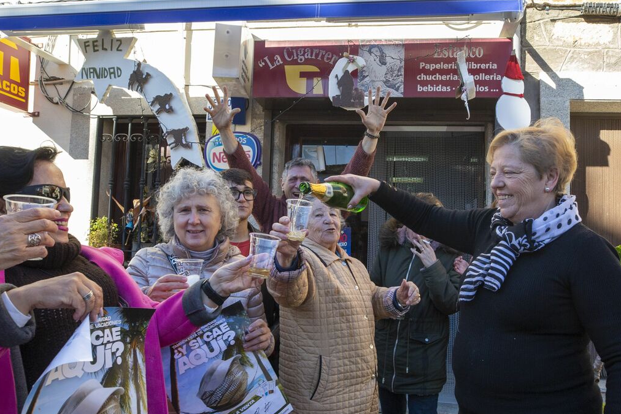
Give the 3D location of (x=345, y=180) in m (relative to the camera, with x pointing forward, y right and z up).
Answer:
(2.50, 0.16, 0.12)

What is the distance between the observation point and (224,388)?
2199 mm

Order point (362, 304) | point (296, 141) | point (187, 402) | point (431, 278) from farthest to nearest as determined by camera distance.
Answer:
point (296, 141), point (431, 278), point (362, 304), point (187, 402)

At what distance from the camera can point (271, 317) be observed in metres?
3.16

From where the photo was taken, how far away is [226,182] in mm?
3315

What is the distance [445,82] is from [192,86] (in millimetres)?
2806

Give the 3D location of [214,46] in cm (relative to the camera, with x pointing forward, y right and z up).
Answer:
(599, -97, 166)

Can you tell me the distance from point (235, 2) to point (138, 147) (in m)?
2.27

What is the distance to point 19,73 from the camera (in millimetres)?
6775

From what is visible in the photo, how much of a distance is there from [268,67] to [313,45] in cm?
54

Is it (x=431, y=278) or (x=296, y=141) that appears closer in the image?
(x=431, y=278)

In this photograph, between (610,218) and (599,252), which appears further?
(610,218)

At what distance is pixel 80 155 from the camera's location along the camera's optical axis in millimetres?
6799

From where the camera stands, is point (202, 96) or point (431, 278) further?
point (202, 96)

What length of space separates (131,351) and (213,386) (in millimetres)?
542

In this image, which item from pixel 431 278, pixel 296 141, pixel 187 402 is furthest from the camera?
pixel 296 141

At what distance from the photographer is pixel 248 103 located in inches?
249

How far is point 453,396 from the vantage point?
557 cm

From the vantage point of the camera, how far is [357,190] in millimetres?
2501

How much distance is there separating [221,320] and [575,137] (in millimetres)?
5048

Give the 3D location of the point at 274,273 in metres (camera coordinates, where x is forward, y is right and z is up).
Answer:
(2.34, -0.15, -0.28)

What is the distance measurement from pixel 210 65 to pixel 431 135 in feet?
8.63

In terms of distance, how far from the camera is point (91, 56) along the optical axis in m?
6.24
